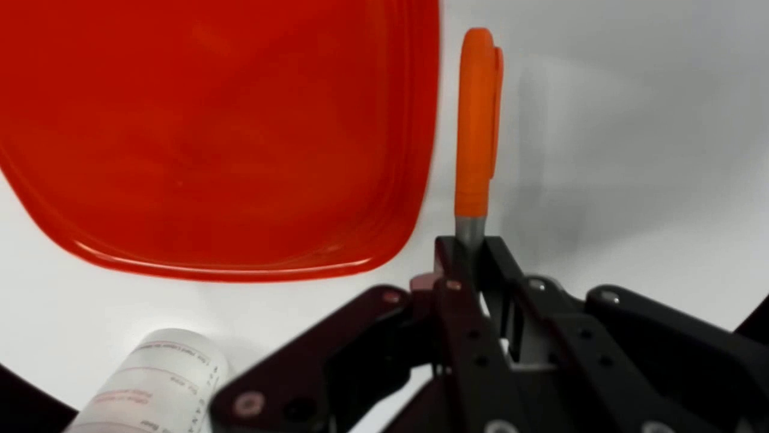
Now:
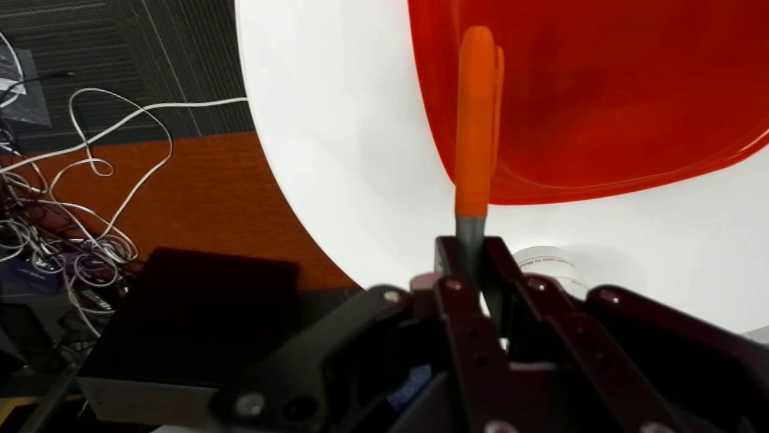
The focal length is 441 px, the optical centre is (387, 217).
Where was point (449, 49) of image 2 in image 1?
out of view
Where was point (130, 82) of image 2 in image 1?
out of view
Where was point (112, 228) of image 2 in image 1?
out of view
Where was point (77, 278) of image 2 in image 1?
out of view
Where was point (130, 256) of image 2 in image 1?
out of view
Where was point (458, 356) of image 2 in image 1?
on the gripper
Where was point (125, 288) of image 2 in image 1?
out of view
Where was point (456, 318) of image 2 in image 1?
on the gripper
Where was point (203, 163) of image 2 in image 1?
hidden
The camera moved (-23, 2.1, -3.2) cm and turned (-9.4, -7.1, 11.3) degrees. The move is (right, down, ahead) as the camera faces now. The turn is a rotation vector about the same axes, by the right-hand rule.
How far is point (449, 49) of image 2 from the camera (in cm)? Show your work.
Same point in image 1: out of view, so can't triangulate
Depth ≈ 27.1 cm
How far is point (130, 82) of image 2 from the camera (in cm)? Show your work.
Same point in image 1: out of view, so can't triangulate
Depth ≈ 107.7 cm
